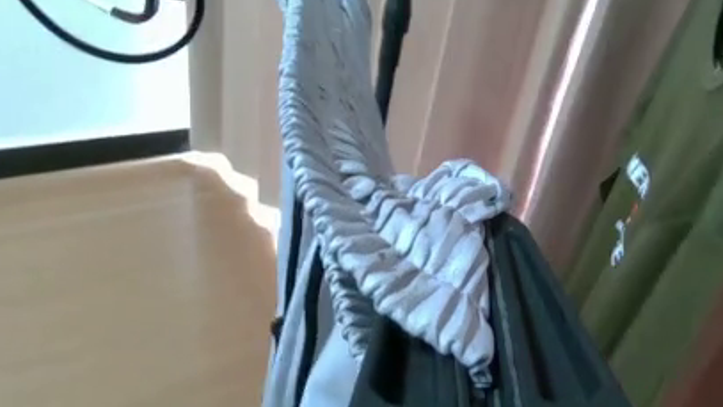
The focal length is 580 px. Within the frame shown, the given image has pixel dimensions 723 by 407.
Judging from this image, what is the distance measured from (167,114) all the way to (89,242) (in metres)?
0.557

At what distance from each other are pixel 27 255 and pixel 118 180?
36.5 cm

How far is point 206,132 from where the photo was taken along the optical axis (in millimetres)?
1600

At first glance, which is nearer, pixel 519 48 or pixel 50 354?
pixel 519 48

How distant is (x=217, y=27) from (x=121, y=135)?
0.741 meters

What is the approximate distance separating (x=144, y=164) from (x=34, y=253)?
1.517 feet

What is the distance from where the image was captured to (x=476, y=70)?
727 millimetres

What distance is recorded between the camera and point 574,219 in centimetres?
72.2

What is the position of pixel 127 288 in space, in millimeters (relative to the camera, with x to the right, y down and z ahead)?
(-537, 200, 1375)

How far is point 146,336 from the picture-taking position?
125.6cm

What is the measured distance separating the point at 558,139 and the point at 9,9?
5.067 feet

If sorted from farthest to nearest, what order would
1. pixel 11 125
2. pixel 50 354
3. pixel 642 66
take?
pixel 11 125, pixel 50 354, pixel 642 66

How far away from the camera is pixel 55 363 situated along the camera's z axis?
1.185m

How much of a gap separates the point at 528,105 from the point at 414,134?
10.34 inches

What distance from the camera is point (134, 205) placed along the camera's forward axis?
1656 mm

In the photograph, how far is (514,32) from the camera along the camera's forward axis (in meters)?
0.657

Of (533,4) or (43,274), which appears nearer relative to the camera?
(533,4)

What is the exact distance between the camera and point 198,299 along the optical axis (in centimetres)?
135.8

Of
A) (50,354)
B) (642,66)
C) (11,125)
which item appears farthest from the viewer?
(11,125)

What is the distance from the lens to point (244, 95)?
1.354 m

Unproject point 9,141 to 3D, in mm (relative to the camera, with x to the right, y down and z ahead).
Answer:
(-1000, -174, 1764)

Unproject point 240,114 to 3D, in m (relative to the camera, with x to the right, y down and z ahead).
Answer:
(-0.276, -0.204, 1.397)

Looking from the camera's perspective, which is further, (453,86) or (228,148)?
(228,148)
